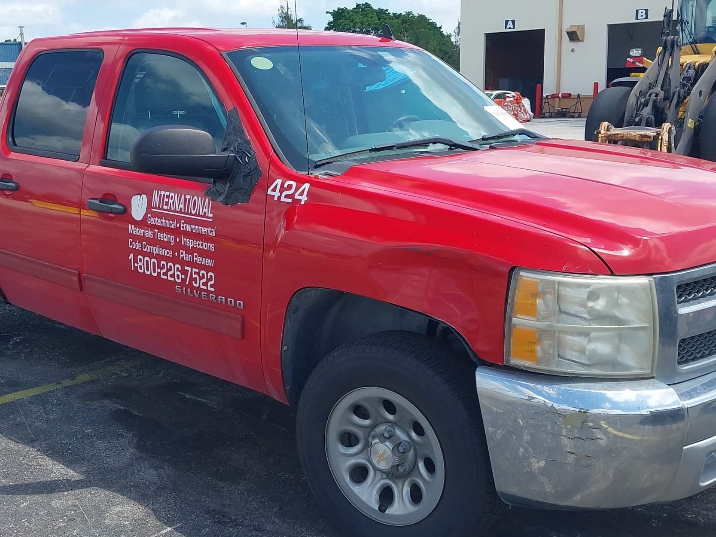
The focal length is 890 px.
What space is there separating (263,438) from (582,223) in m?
2.19

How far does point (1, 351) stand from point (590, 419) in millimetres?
4329

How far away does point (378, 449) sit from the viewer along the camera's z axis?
124 inches

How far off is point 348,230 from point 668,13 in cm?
1175

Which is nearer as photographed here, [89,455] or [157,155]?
[157,155]

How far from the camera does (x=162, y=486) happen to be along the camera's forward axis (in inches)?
150

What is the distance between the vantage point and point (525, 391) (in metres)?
2.66

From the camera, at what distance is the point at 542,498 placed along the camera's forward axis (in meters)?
2.73

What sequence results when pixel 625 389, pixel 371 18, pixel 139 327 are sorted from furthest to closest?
pixel 371 18 > pixel 139 327 > pixel 625 389

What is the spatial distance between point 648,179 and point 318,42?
1725mm

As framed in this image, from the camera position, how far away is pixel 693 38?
15557 millimetres

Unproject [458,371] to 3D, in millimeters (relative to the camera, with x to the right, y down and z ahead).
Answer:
(328, 336, 2916)

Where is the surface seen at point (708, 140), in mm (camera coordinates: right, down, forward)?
(4836, -1772, 12366)

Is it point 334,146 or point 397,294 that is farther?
point 334,146

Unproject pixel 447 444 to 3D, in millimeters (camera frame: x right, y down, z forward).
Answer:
(287, 568, 2872)

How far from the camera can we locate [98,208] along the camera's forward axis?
13.4 feet

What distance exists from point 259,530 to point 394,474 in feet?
2.14

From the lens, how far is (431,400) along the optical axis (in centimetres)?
288

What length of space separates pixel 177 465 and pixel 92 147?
154 centimetres

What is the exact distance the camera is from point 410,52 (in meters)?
4.59

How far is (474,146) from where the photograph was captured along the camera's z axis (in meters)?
3.89

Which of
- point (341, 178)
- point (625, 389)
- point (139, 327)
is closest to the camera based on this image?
point (625, 389)

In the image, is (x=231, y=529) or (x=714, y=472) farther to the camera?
(x=231, y=529)
